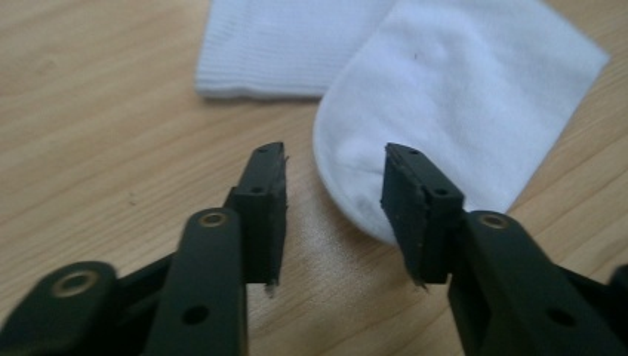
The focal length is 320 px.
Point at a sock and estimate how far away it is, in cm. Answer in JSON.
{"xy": [465, 80], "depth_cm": 12.7}
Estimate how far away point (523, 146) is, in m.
0.121
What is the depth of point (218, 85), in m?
0.140
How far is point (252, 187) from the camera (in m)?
0.080
